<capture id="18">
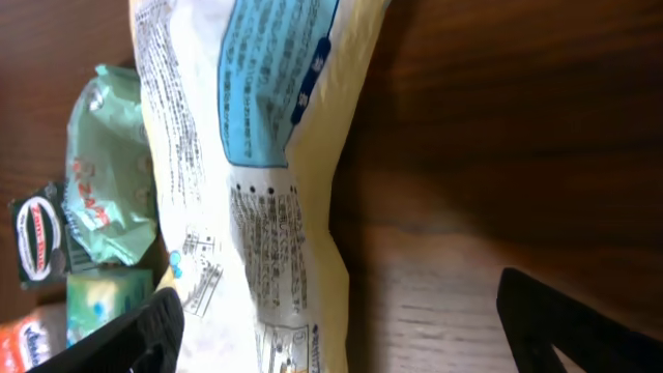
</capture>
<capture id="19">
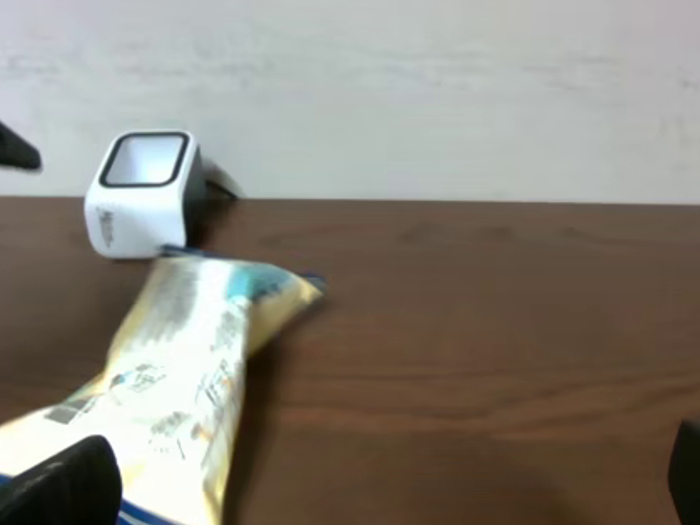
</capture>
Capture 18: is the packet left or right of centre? left
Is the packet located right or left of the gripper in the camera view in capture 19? left
